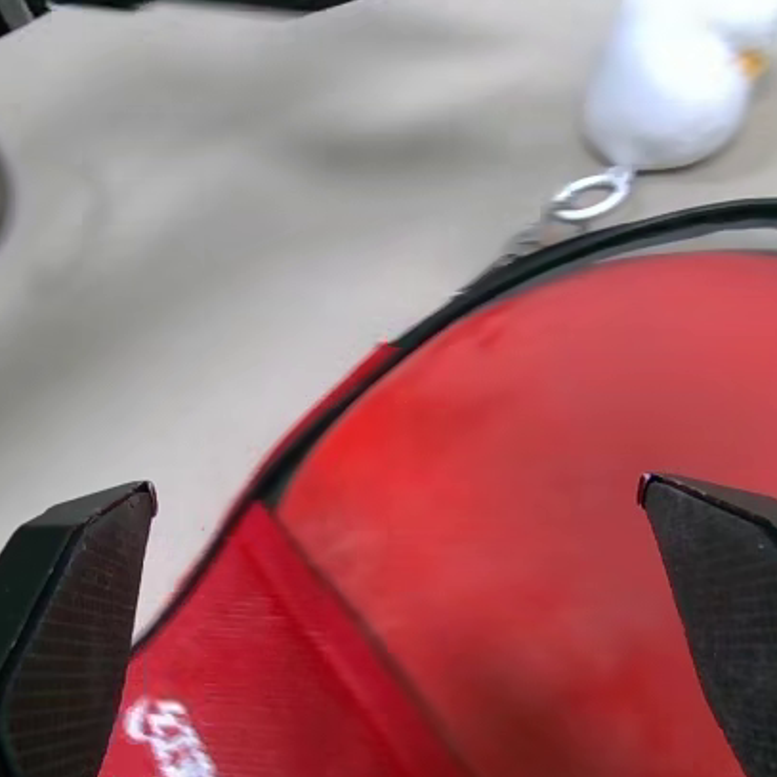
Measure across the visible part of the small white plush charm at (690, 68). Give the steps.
Actual size ≈ 4.3 cm
Endpoints: (613, 37), (749, 92)
Apparent size = sqrt((749 - 613)^2 + (92 - 37)^2) = 147 px
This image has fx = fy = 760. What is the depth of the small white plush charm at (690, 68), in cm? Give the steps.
Distance from the camera = focal length * actual size / apparent size = 760 * 4.3 / 147 = 22.2 cm
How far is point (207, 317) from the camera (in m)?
0.26
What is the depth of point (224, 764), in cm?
15.1
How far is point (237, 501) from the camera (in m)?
0.20
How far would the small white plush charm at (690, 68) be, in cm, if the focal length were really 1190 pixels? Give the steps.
Distance from the camera = focal length * actual size / apparent size = 1190 * 4.3 / 147 = 34.8 cm
